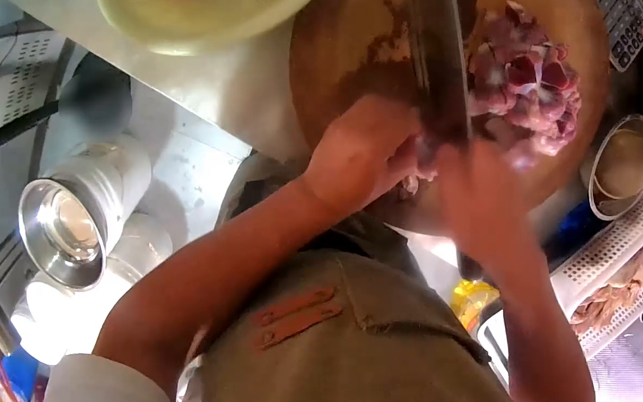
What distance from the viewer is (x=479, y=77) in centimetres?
31.3

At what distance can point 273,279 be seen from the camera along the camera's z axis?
0.30 meters

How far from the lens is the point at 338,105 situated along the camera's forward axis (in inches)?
13.01

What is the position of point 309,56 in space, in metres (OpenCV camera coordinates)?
(-0.017, -0.141, 0.308)

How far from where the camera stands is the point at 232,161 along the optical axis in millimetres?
1264

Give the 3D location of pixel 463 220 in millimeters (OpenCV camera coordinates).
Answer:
(114, 15, 253)

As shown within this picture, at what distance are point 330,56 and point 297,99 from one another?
0.174 ft

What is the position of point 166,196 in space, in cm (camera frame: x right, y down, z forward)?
(-59.4, -2.6, 118.2)

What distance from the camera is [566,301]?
42.5 cm

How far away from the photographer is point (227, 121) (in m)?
0.37

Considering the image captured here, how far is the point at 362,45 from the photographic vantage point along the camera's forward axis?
302 millimetres

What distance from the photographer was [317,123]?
33.9 cm

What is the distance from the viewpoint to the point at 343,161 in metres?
0.29
